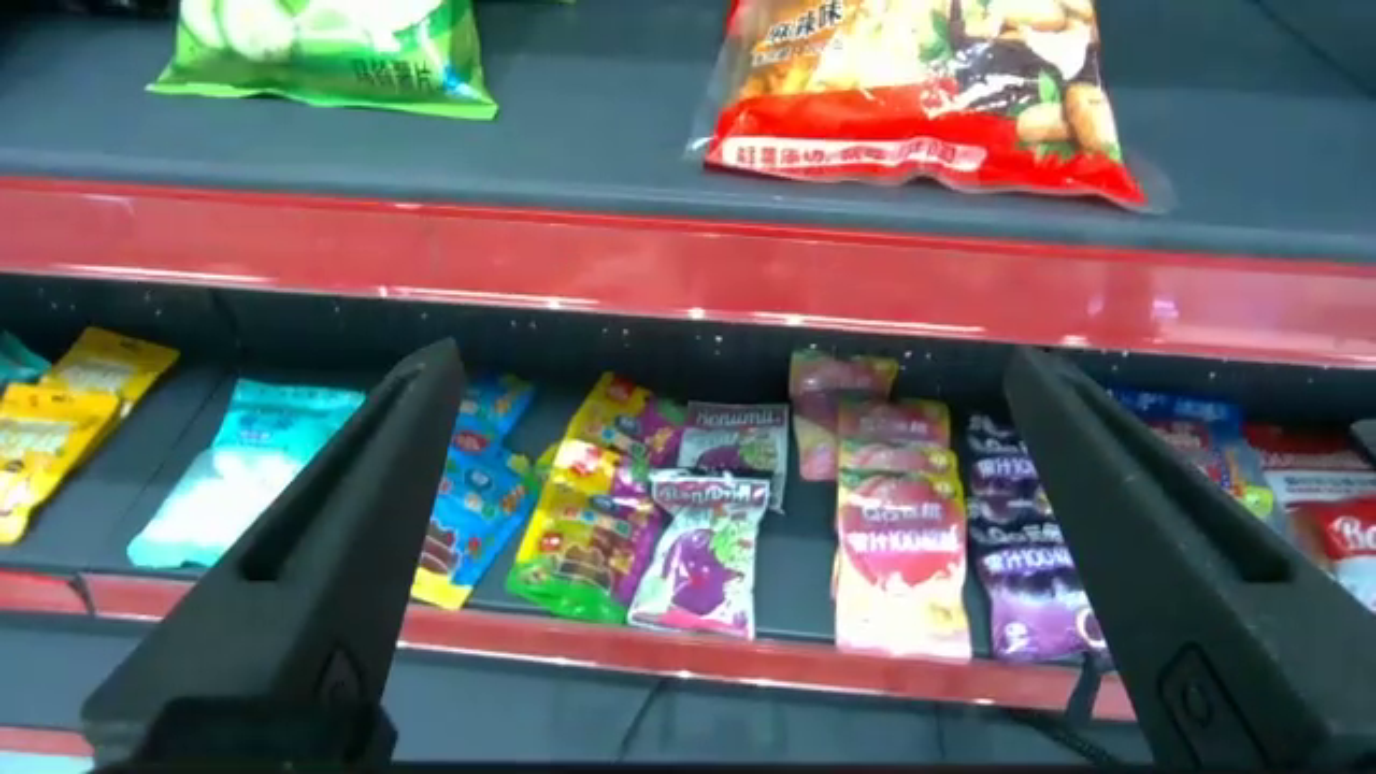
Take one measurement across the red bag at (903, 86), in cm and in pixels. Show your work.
Actual size ≈ 15.9 cm
Edges: (716, 71), (1108, 104)
Apparent size = √((1108 − 716)² + (104 − 71)²) = 393 px
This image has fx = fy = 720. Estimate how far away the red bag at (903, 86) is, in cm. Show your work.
Depth = focal length × actual size / apparent size = 720 × 15.9 / 393 = 29.1 cm
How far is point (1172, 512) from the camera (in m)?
0.092
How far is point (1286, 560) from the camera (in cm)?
8.2
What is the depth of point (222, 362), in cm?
75.7
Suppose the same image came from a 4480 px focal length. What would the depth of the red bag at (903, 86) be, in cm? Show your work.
Depth = focal length × actual size / apparent size = 4480 × 15.9 / 393 = 181.3 cm
